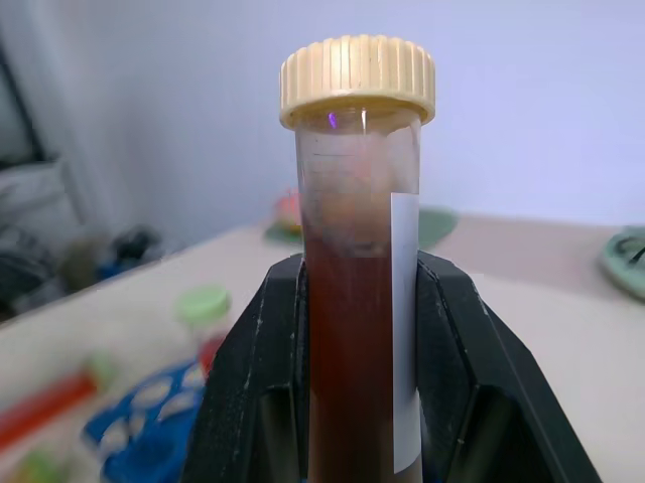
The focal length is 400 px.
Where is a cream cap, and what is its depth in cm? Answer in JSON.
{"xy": [359, 65], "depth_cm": 7.0}
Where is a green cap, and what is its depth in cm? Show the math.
Position in the image: (203, 306)
Opposite edges: (176, 309), (228, 303)
Span in the image = sqrt((228 - 176)**2 + (309 - 303)**2) = 52 px
Physical span ~ 3.4 cm
Depth = focal length * physical span / span in the image = 400 * 3.4 / 52 = 26.2 cm
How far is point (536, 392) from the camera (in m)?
0.058
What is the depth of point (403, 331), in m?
0.080
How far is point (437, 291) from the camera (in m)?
0.075
